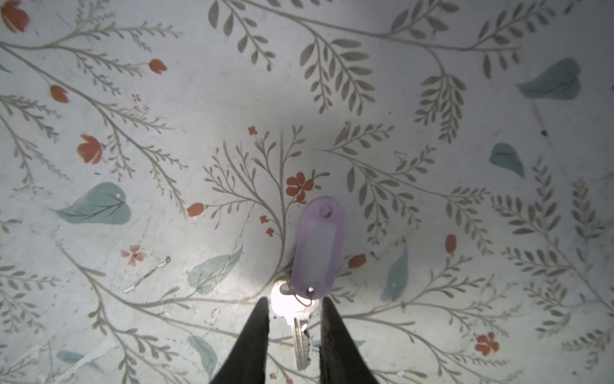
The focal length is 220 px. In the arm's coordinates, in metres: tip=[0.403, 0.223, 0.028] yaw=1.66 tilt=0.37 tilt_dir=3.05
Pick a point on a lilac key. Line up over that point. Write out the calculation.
Lilac key: at (322, 221)
Going straight down, the gripper lands at: (297, 294)
Offset right in the picture ≈ 0.012 m
Offset up in the picture ≈ 0.034 m
Picture right, in the arm's axes = (cos(yaw), sin(yaw)) = (cos(1.66), sin(1.66)) = (-0.089, 0.996)
Picture up, in the arm's axes = (-sin(yaw), cos(yaw)) = (-0.996, -0.089)
Move = offset right × picture right + offset up × picture up = 0.012 × (-0.089, 0.996) + 0.034 × (-0.996, -0.089) = (-0.035, 0.009) m
Goal = tip + move = (0.403, 0.223) + (-0.035, 0.009) = (0.368, 0.232) m
Distance to move = √((-0.035)² + 0.009²) = 0.036 m
Lined up to begin with (within 0.02 m)? 0.036 ≥ 0.02, so no
